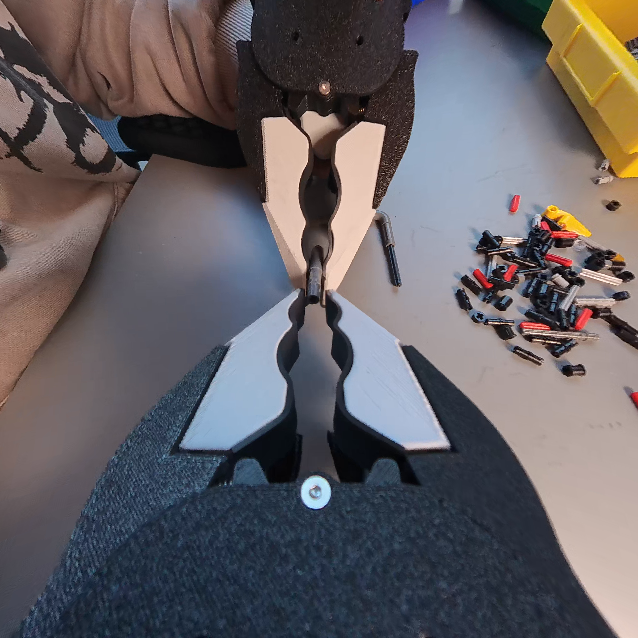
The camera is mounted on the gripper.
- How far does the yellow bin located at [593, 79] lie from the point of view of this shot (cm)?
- 22.0 cm
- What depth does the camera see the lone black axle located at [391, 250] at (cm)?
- 20.0 cm
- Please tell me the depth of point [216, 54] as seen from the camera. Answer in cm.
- 21.0 cm
